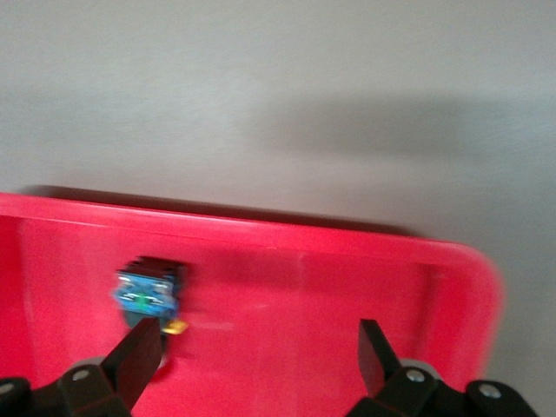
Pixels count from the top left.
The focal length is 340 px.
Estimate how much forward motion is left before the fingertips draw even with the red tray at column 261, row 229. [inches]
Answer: 1.1
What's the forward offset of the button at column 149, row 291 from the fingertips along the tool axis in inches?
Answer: 1.5
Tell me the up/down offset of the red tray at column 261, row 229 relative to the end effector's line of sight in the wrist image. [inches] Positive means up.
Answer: 2.0
